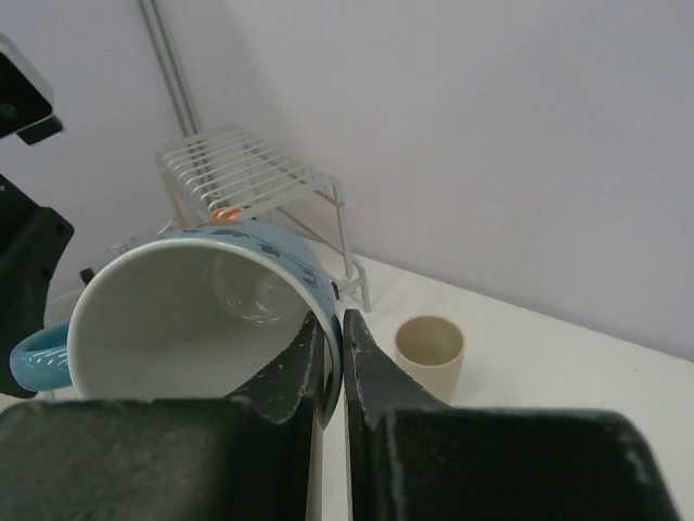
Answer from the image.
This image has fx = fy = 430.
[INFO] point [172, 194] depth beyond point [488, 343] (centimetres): 11.0
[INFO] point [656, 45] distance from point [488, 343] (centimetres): 38.6
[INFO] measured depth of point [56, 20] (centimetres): 63.5
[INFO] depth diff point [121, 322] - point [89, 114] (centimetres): -56.5
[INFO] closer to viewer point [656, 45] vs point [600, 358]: point [656, 45]
